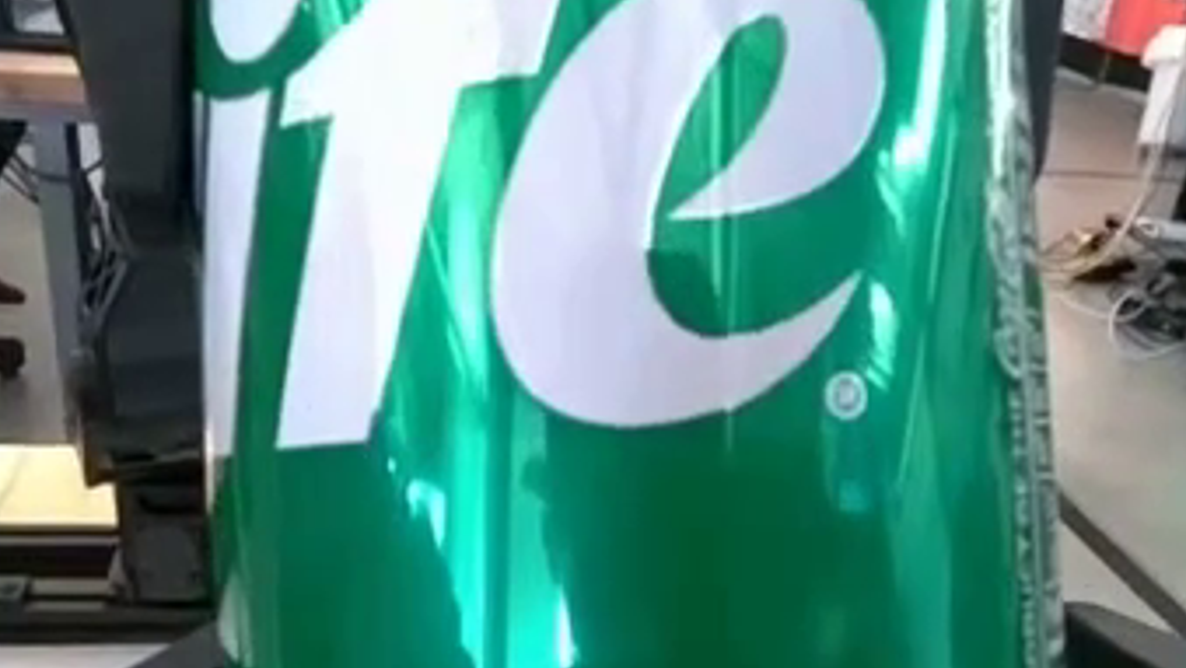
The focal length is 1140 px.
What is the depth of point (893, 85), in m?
0.071
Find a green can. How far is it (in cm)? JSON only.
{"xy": [634, 491], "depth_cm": 6.9}
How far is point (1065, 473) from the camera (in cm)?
274.0
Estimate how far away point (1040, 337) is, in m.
0.080
